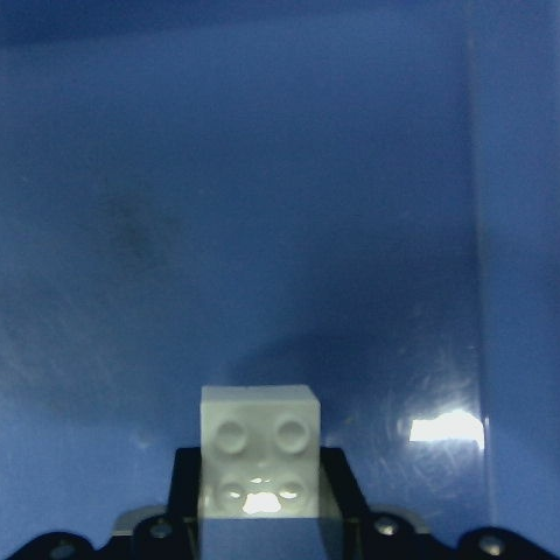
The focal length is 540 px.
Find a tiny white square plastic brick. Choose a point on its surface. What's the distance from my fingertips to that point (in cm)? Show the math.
Where the fingertips would meet: at (264, 475), depth ≈ 16.0 cm
Tiny white square plastic brick: at (259, 431), depth ≈ 14.8 cm
Forward = object depth - fingertip depth = 14.8 - 16.0 = -1.2 cm
Right of the fingertips ≈ -0.2 cm
Down from the fingertips ≈ -1.7 cm
Total distance = √(forward² + right² + down²) = √((-1.2)² + (-0.2)² + (-1.7)²) = 2.1 cm
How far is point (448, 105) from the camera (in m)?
0.16
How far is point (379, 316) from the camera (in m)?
0.17
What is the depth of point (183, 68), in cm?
16.3
